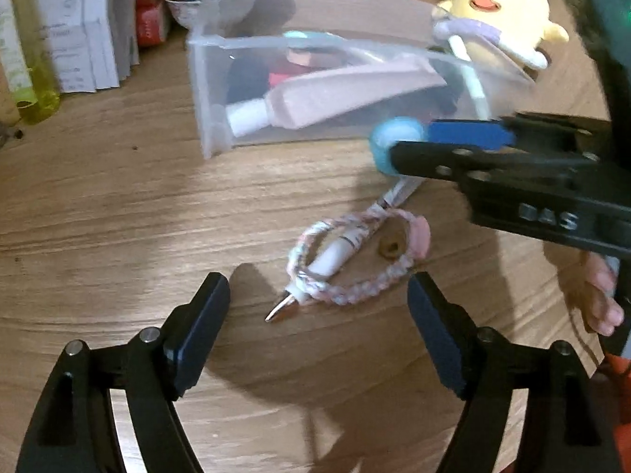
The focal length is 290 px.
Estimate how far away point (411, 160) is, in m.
0.144
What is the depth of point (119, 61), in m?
0.186
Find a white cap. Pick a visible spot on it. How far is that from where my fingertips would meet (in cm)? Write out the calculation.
Where the fingertips would meet: at (319, 277), depth: about 13.1 cm
White cap: at (247, 117), depth: about 15.6 cm
Forward = object depth - fingertip depth = 15.6 - 13.1 = 2.5 cm
Right of the fingertips: about -4.1 cm
Down from the fingertips: about -8.3 cm
Straight-line distance = sqrt(forward^2 + right^2 + down^2) = sqrt(2.5^2 + (-4.1)^2 + (-8.3)^2) = 9.6 cm
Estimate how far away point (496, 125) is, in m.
0.147
